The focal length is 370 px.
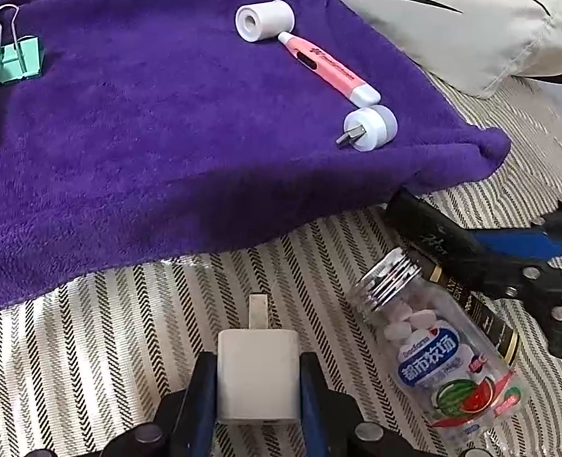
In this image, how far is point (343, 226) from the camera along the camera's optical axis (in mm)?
171

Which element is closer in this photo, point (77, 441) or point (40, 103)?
point (77, 441)

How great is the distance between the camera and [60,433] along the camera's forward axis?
3.75 inches

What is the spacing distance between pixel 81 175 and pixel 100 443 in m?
0.115

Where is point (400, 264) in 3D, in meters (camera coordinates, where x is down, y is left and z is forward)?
(0.013, -0.046, 0.135)

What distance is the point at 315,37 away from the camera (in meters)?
0.255

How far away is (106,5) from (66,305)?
216 millimetres

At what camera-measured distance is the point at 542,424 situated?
0.136 metres

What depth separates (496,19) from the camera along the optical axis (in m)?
0.224

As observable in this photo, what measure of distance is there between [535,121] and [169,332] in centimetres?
41.6

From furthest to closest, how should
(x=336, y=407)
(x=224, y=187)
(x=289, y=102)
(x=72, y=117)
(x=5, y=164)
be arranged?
1. (x=289, y=102)
2. (x=72, y=117)
3. (x=5, y=164)
4. (x=224, y=187)
5. (x=336, y=407)

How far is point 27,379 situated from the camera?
102mm

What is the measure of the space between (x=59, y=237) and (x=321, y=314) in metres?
0.103

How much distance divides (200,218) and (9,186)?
102 mm

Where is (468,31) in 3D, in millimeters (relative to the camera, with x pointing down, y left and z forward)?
(-167, -157, 243)

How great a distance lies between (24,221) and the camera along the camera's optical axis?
3.77 inches

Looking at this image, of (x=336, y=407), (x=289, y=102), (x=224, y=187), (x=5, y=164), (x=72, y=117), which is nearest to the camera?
(x=336, y=407)

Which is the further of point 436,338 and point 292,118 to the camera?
point 292,118

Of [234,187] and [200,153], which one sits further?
[200,153]

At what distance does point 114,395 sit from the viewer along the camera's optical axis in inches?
4.27

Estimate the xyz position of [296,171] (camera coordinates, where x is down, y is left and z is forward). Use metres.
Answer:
(-0.020, -0.006, 0.131)

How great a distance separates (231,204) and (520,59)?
0.977ft

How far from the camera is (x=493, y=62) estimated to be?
25.6cm
